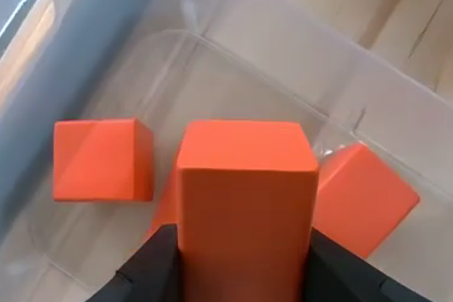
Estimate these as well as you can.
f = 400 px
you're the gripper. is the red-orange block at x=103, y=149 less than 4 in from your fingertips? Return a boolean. True
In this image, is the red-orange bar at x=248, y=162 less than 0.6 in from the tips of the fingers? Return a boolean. False
